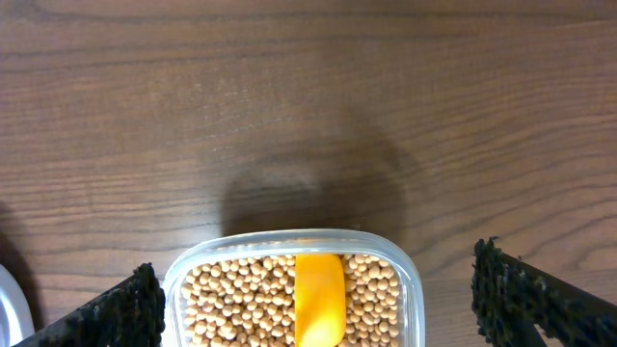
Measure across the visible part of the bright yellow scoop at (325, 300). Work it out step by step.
Real size ≈ 2.9 cm
Edges: (295, 300), (344, 300)
Size in pixels = 344 - 295 = 49 px
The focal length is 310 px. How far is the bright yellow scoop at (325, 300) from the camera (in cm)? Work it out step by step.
Distance = focal length × real size / size in pixels = 310 × 2.9 / 49 = 18.3 cm
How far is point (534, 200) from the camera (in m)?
0.249
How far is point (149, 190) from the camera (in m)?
0.253
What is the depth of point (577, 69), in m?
0.232
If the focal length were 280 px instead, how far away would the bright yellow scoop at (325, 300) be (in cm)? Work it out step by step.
Distance = focal length × real size / size in pixels = 280 × 2.9 / 49 = 16.6 cm
